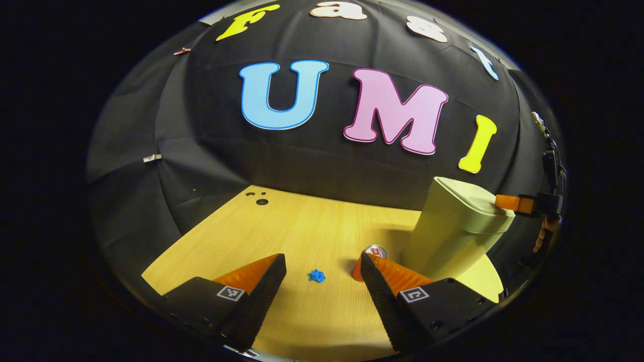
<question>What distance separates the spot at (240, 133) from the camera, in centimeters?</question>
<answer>It's 56.0 centimeters away.</answer>
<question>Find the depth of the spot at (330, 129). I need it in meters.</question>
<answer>0.533 meters.</answer>
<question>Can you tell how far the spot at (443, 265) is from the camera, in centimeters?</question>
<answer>22.9 centimeters.</answer>
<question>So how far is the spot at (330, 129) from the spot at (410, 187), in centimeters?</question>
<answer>Around 41.8 centimeters.</answer>
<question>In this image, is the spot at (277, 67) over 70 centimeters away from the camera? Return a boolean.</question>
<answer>false</answer>
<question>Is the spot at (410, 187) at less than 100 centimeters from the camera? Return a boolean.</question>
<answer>true</answer>
